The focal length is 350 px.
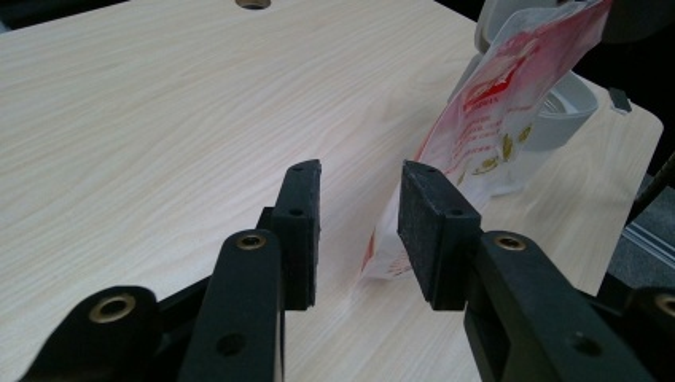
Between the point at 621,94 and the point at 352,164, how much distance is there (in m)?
0.405

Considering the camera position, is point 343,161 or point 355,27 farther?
point 355,27

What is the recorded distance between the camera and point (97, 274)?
0.769ft

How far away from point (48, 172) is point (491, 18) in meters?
0.367

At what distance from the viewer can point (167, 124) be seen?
322 millimetres

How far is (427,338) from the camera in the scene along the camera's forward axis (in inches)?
9.47

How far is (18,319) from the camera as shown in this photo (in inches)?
8.36

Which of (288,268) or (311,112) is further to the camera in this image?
(311,112)

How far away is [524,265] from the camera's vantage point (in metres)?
0.067

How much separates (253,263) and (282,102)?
0.318 m

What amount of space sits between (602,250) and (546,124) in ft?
0.477

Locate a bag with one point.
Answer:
(495, 120)

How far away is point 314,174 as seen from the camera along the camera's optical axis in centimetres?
10.2

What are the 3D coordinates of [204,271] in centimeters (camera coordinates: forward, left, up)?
(24.6, 9.5, -5.7)

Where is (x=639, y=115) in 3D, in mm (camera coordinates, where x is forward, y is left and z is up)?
(446, -392, 99)

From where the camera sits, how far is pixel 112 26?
399mm

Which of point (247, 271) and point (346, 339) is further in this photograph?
point (346, 339)

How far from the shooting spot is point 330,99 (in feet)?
1.234
